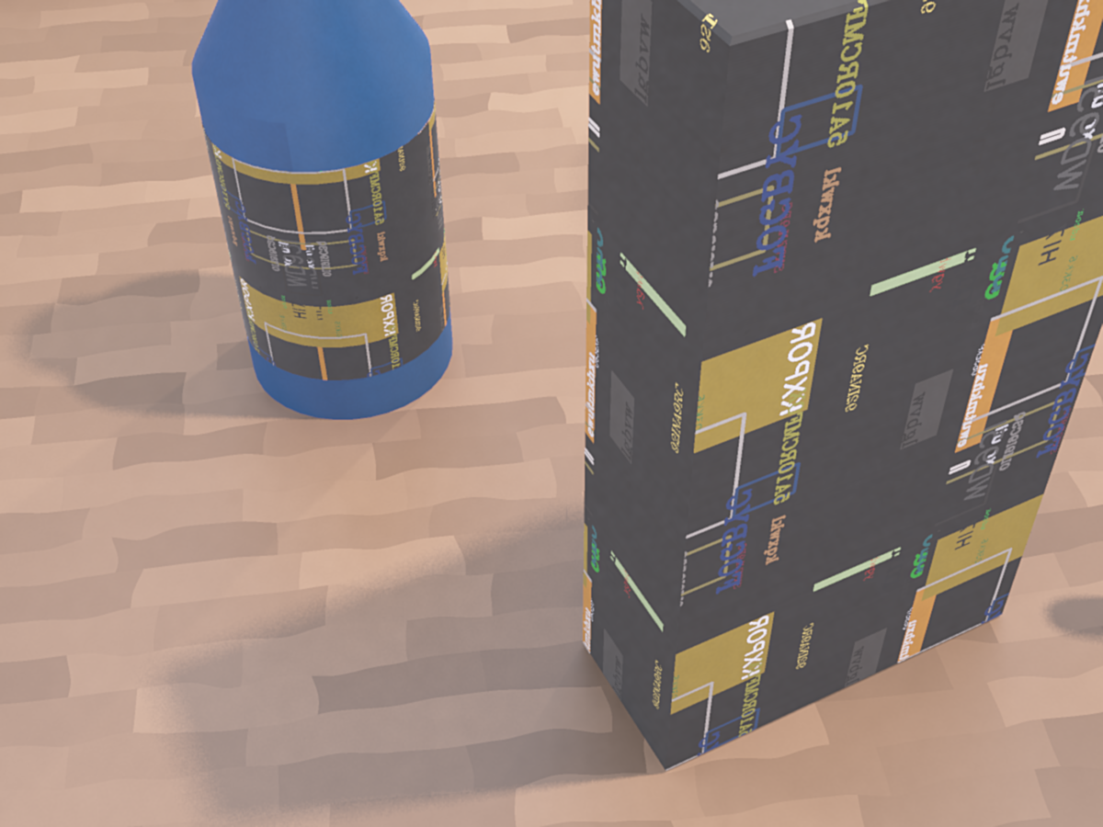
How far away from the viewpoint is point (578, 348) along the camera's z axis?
16.25 inches

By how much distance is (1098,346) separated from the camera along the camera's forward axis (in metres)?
0.412

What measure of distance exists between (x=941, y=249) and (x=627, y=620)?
10.8cm

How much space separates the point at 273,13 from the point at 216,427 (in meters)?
0.121

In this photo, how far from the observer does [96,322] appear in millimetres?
423

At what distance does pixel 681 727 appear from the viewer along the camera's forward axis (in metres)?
0.304

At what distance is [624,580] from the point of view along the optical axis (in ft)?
0.973

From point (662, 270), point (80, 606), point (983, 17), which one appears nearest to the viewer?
point (983, 17)

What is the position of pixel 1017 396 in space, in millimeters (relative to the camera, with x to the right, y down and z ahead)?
(91, -3, 281)

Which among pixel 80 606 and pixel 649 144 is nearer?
pixel 649 144

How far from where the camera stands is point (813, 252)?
22.4cm

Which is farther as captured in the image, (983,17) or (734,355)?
(734,355)

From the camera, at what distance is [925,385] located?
0.263 meters

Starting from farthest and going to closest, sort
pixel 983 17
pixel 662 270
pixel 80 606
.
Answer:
pixel 80 606 → pixel 662 270 → pixel 983 17

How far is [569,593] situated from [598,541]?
0.163ft

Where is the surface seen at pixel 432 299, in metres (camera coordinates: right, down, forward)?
(-0.032, -0.031, 0.383)

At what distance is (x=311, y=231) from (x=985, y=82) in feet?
0.590

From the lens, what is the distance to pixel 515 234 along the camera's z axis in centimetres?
45.1

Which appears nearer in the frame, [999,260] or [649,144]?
[649,144]

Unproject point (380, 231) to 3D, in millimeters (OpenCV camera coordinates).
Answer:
(-42, -45, 353)

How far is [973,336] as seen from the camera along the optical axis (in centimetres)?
26.0

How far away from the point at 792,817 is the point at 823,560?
0.197ft

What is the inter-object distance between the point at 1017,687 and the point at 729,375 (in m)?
0.141
